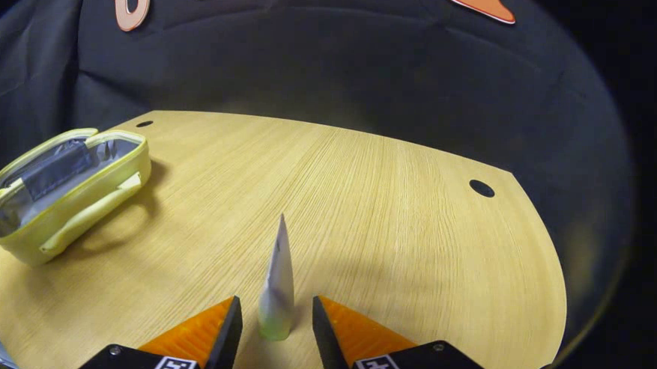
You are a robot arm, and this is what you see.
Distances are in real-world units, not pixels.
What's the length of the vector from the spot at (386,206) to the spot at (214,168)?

They're about 0.264 m apart.

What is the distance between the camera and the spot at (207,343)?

The spot at (207,343) sits about 0.073 m away.

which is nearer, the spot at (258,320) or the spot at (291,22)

That would be the spot at (258,320).

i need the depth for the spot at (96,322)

0.101 m from the camera.

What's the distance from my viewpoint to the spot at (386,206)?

I'd estimate 0.312 m.

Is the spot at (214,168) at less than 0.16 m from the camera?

No.

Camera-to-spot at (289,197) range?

About 0.305 m.

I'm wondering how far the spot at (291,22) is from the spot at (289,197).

Approximately 0.390 m.

